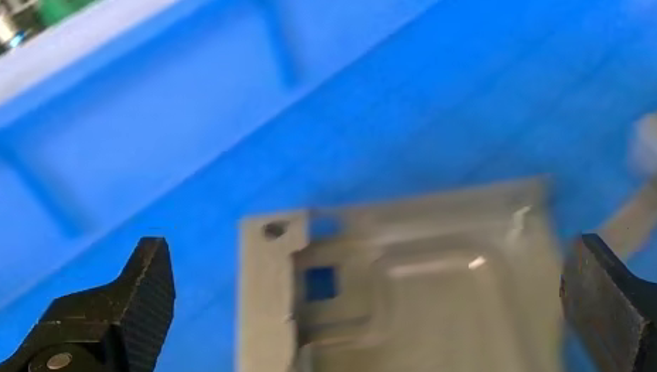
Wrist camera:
Which is further into the scene, the spot at (332, 20) or the silver stamped sheet-metal bracket near (401, 350)?
spot at (332, 20)
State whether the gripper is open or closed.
The gripper is open, with its two jaws wide apart.
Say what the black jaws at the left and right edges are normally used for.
gripping and holding objects
Report the depth value at the spot at (560, 234). Answer in mm. Digits only.
216
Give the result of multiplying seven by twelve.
84
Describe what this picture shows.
A blurry close-up shows a grey metal part with cutouts on a blue surface, seen between two black gripper jaws, with a raised blue edge behind it.
Need depth of the spot at (589, 74) from the camera. Answer in mm. Digits only.
265
